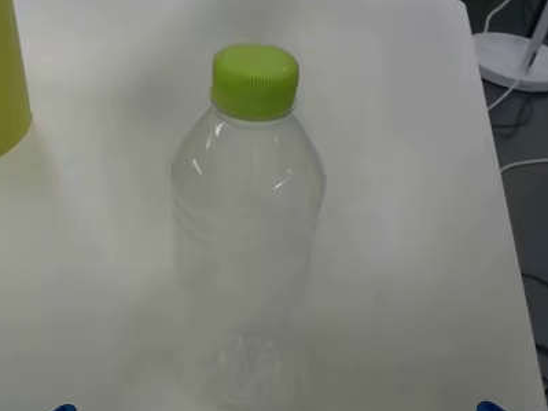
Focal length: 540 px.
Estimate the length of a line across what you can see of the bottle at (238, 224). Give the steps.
Physical size ≈ 6.0 cm
Edges: (174, 225), (316, 223)
Size in pixels = √((316 − 174)² + (225 − 223)²) = 142 px
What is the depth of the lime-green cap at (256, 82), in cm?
18.6
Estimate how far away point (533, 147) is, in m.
1.950
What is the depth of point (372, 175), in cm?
49.2
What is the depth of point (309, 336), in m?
0.363
